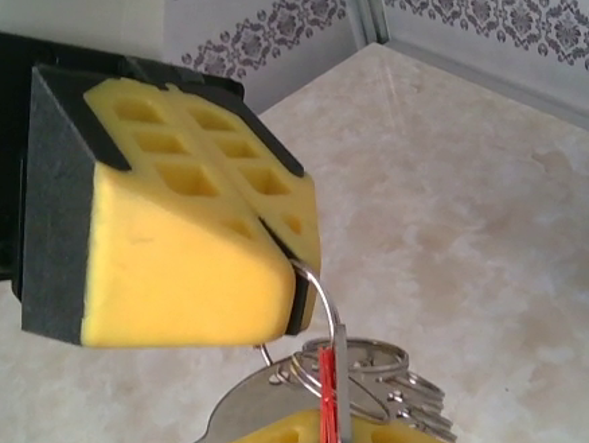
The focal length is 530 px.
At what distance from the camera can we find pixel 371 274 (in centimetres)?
48.7

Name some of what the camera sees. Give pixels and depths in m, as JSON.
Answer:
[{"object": "keys", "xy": [331, 393], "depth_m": 0.076}]

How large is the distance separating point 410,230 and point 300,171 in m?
0.398

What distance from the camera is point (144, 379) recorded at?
490 mm

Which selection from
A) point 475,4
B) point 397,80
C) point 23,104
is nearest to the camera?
point 23,104

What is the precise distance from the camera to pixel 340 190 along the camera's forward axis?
58.2 centimetres

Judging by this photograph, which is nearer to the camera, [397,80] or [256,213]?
[256,213]

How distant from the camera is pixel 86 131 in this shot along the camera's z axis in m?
0.099

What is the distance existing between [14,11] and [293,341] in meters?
0.373

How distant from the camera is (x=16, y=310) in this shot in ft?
2.041

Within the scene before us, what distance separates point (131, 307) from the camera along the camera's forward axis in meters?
0.096

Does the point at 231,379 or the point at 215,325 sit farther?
the point at 231,379

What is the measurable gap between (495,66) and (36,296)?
648 millimetres

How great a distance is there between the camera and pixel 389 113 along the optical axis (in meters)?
0.650

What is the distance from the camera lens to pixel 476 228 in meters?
0.483

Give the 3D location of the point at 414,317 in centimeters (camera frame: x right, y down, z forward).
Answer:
(10.2, 8.1, 44.0)

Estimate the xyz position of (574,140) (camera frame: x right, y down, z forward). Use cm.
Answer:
(28.3, -8.2, 51.6)

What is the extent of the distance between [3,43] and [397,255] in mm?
411
